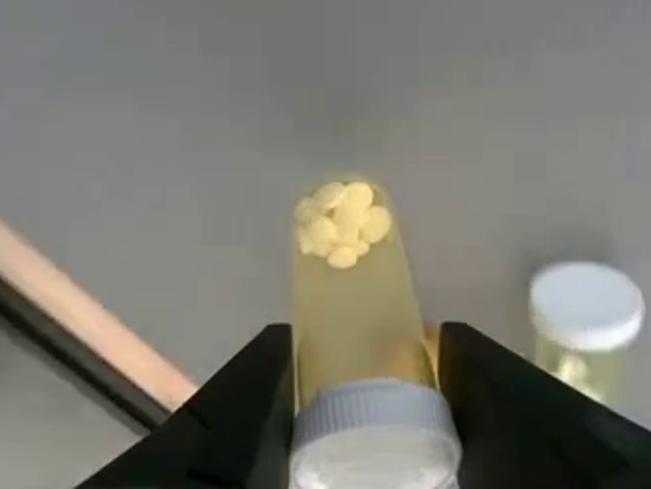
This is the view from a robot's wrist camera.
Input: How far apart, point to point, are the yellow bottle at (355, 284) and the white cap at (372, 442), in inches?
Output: ~1.4 inches.
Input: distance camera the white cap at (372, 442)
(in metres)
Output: ~0.088 metres.
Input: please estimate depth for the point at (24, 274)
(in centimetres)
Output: ~18.9 centimetres.
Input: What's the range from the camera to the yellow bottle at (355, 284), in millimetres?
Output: ~118 millimetres.
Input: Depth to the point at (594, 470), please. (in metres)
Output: ~0.061 metres.
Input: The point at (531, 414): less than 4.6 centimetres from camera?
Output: No.
